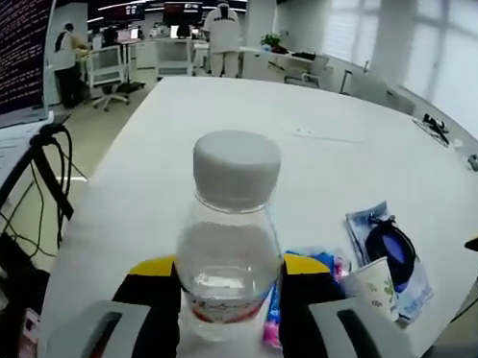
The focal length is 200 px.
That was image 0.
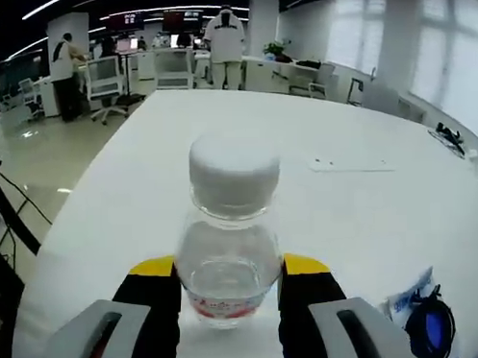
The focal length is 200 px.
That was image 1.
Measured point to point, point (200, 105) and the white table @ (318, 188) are 47.2 cm apart.
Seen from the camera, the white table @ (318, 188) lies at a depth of 33.9 cm.
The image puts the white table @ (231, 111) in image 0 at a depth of 58.9 cm.
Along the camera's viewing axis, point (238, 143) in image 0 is 7.0 cm out.
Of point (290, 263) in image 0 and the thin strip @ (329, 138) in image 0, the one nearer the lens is point (290, 263) in image 0.
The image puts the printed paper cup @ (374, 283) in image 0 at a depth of 16.1 cm.
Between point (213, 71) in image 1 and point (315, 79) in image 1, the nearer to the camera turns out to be point (213, 71) in image 1.
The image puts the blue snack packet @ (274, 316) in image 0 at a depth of 18.5 cm.
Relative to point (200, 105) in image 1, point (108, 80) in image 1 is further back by 131.4 cm.
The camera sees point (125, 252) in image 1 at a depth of 20.7 cm.
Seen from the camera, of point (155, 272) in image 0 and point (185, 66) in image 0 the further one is point (185, 66) in image 0.
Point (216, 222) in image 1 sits 7.4 cm from the camera.
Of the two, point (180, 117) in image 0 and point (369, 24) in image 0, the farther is point (369, 24) in image 0.
